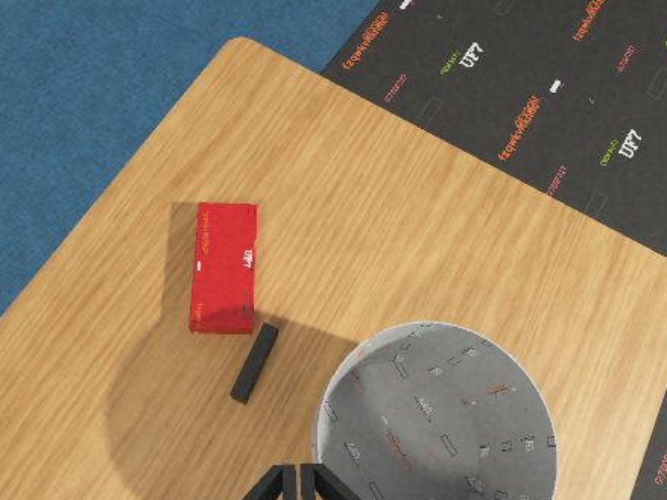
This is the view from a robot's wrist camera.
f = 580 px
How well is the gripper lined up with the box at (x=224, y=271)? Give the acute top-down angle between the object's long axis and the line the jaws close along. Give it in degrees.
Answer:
about 87°
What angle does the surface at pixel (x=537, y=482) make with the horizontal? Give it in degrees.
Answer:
about 89°
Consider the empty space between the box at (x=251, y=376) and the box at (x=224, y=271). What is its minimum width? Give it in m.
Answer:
about 0.006m
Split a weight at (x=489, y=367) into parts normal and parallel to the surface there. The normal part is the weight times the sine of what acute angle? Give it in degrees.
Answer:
about 1°
